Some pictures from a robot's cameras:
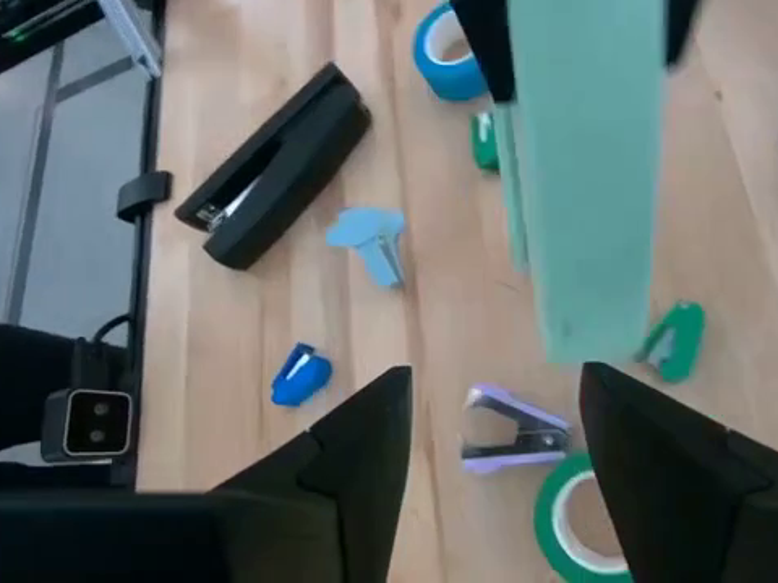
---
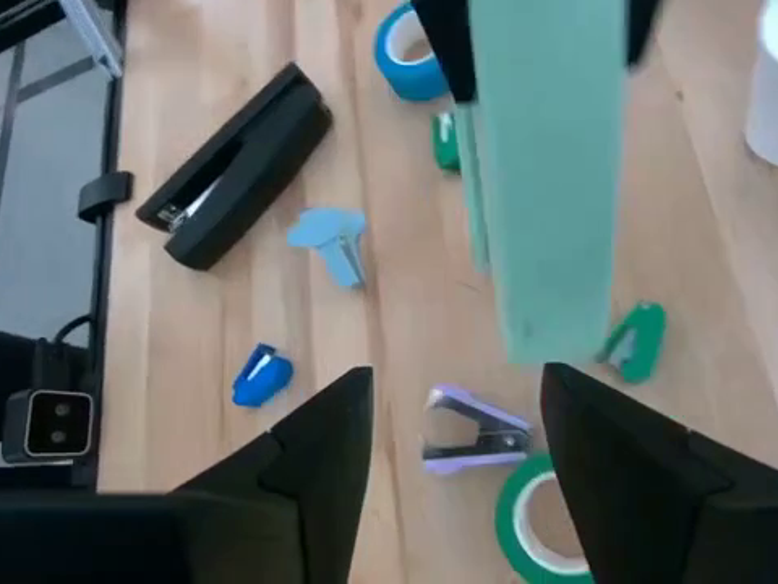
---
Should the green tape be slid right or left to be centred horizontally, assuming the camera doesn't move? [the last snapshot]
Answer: left
